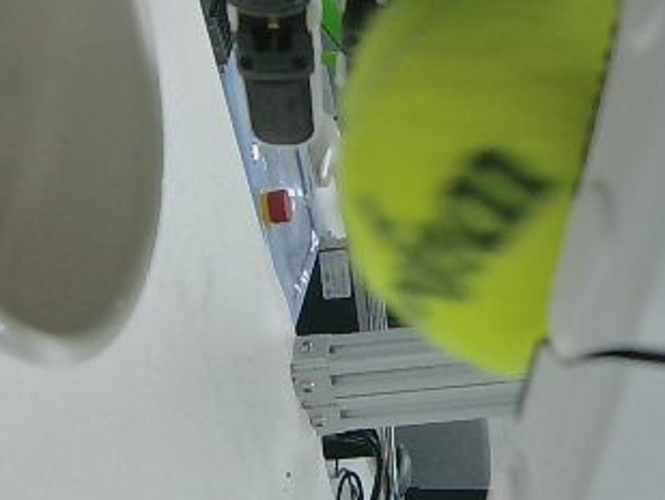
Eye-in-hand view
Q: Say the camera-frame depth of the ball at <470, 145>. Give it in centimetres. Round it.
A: 11
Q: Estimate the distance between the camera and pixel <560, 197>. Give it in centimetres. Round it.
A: 10
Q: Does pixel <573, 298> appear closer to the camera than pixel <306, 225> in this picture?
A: yes
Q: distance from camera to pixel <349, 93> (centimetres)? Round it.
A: 12
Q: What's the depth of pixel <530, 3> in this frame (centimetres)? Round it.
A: 10
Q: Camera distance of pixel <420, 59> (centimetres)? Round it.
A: 11
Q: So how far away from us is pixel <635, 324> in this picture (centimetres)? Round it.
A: 8
